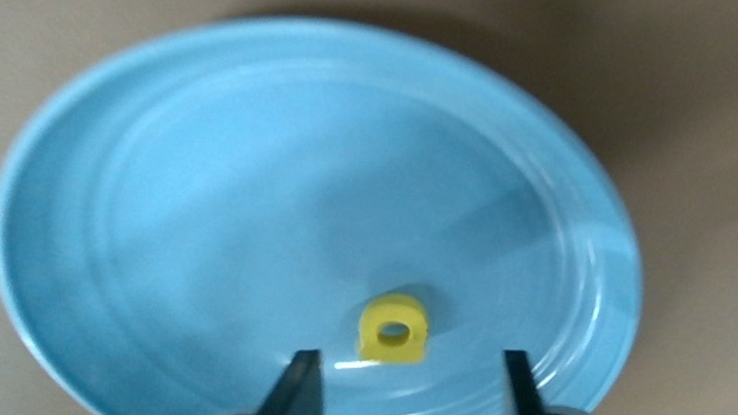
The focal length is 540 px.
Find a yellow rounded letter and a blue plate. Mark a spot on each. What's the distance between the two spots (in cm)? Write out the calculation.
Yellow rounded letter: pixel (392, 329), depth ≈ 19.2 cm
Blue plate: pixel (275, 195), depth ≈ 16.8 cm
Difference across the image ≈ 6.0 cm
Depth difference = 19.2 - 16.8 = 2.4 cm
Straight-line distance = √(difference across the image² + depth difference²) = √(6.0² + 2.4²) = 6.5 cm
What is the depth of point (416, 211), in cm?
17.0
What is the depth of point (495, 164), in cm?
15.7
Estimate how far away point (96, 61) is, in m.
0.154
